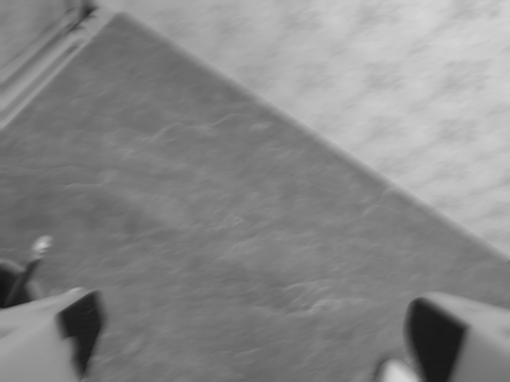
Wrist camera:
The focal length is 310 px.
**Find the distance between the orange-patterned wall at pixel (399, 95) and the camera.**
It's roughly 44.2 cm from the lens.

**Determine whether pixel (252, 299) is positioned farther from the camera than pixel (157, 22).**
no

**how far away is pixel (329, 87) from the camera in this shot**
The camera is 46.9 cm from pixel (329, 87).

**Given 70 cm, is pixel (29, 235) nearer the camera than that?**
yes

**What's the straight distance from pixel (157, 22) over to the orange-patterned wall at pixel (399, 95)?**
They're about 37.3 cm apart.

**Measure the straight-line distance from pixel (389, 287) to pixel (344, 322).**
Roughly 11.2 cm.

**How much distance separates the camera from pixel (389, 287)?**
I'd say 51.0 cm.

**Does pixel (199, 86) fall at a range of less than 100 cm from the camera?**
yes

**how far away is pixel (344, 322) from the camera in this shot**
That's 45.3 cm.

